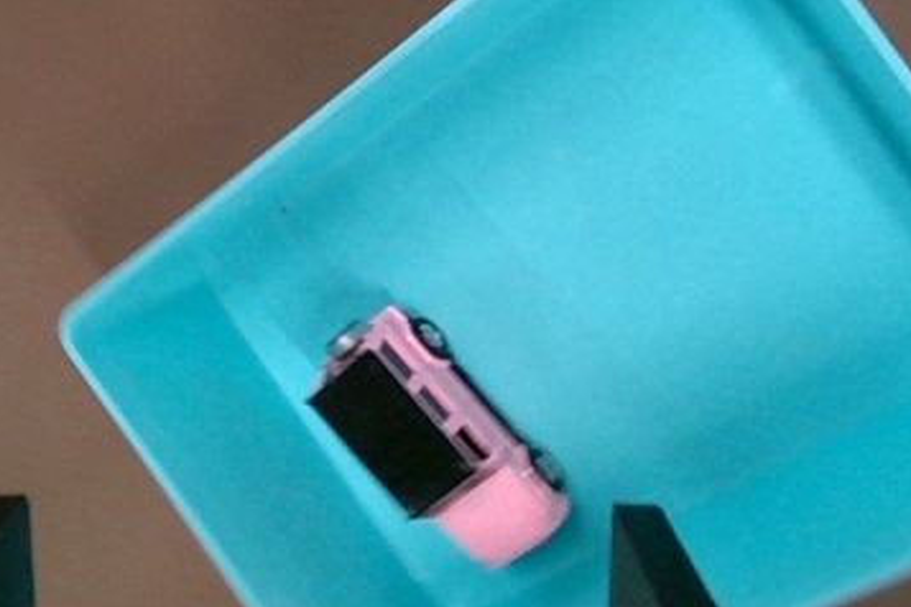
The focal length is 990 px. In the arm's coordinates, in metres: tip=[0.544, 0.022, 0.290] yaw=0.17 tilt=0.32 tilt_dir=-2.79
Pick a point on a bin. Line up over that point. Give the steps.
Bin: at (797, 187)
Going straight down, the gripper lands at: (567, 193)
Error right in the picture ≈ 0.093 m
Error up in the picture ≈ 0.007 m
Picture right, in the arm's axes = (cos(yaw), sin(yaw)) = (cos(0.17), sin(0.17)) = (0.986, 0.169)
Picture up, in the arm's axes = (-sin(yaw), cos(yaw)) = (-0.169, 0.986)
Move = error right · picture right + error up · picture up = 0.093 · (0.986, 0.169) + 0.007 · (-0.169, 0.986) = (0.091, 0.023) m
New position = tip + move = (0.544, 0.022) + (0.091, 0.023) = (0.635, 0.045) m
Distance to move = √(0.091² + 0.023²) = 0.094 m
Already lined up (within 0.02 m)? 0.094 ≥ 0.02, so no
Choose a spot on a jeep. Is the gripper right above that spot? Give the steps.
Jeep: at (440, 465)
Going straight down, the gripper lands at: (567, 193)
Error right in the picture ≈ -0.044 m
Error up in the picture ≈ -0.107 m
Picture right, in the arm's axes = (cos(yaw), sin(yaw)) = (cos(0.17), sin(0.17)) = (0.986, 0.169)
Picture up, in the arm's axes = (-sin(yaw), cos(yaw)) = (-0.169, 0.986)
Move = error right · picture right + error up · picture up = -0.044 · (0.986, 0.169) + (-0.107) · (-0.169, 0.986) = (-0.025, -0.113) m
New position = tip + move = (0.544, 0.022) + (-0.025, -0.113) = (0.519, -0.091) m
Distance to move = √((-0.025)² + (-0.113)²) = 0.116 m
Lined up (within 0.02 m)? 0.116 ≥ 0.02, so no
